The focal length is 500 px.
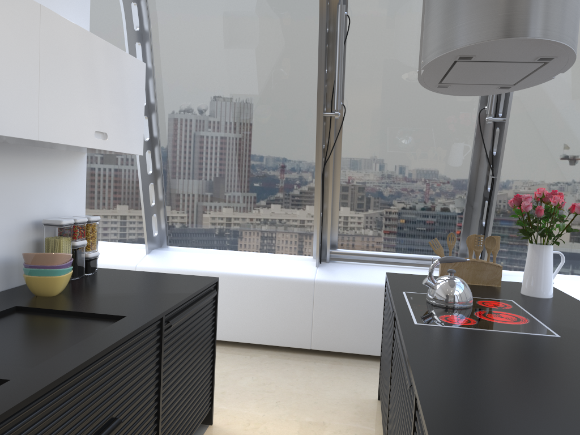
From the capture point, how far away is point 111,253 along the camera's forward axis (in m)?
4.52

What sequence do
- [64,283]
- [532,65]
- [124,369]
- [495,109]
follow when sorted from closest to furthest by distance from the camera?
[124,369], [532,65], [64,283], [495,109]

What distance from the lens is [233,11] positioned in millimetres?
3967

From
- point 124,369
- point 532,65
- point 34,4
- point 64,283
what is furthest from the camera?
point 64,283

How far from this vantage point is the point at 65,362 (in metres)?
1.46

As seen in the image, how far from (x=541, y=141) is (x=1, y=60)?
371 centimetres

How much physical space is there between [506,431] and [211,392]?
2005 millimetres

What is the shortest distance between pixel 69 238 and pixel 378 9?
109 inches

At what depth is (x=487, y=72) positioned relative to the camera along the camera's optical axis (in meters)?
2.22

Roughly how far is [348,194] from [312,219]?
39 cm

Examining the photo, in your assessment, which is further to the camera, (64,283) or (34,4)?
(64,283)

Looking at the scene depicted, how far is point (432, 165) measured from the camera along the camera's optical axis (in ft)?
13.6

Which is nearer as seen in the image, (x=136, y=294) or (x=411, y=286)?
(x=136, y=294)

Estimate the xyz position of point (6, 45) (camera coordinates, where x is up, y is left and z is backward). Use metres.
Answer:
(0.59, 0.98, -1.74)

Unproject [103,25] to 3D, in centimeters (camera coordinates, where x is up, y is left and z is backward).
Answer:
(160, 155, -417)

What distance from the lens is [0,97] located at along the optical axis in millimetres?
1721

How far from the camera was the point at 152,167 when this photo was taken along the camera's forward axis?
4.47m

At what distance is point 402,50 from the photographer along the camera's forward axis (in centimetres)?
388

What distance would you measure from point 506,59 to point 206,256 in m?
3.11

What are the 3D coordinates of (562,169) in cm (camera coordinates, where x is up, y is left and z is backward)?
(39, -217, -399)

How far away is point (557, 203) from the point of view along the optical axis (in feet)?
8.60

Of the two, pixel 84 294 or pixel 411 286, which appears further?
pixel 411 286

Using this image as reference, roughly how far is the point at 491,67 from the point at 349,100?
1993 mm
